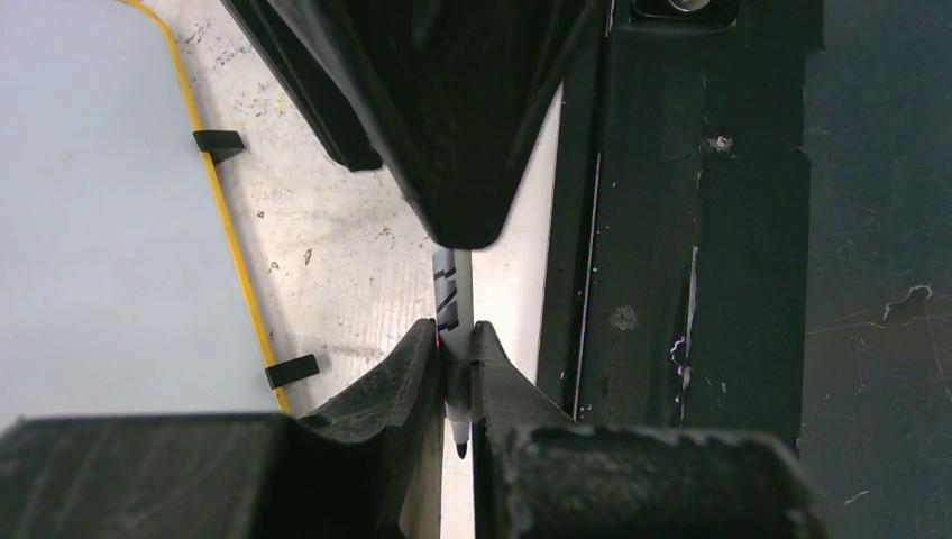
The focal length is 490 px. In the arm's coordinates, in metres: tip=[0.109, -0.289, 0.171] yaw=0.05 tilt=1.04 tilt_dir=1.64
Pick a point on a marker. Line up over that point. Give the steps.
Marker: pixel (454, 303)
Going straight down, the gripper lands at: (477, 341)
Error right in the picture ≈ 0.001 m
Error up in the picture ≈ 0.006 m
Picture right, in the arm's axes = (cos(yaw), sin(yaw)) = (cos(0.05), sin(0.05)) = (0.999, 0.050)
Picture up, in the arm's axes = (-sin(yaw), cos(yaw)) = (-0.050, 0.999)
Move = error right × picture right + error up × picture up = 0.001 × (0.999, 0.050) + 0.006 × (-0.050, 0.999) = (0.001, 0.006) m
Target = tip + move = (0.109, -0.289) + (0.001, 0.006) = (0.110, -0.283) m
Length of the move = √(0.001² + 0.006²) = 0.006 m
Lined up already (within 0.02 m)? 0.006 < 0.02, so yes
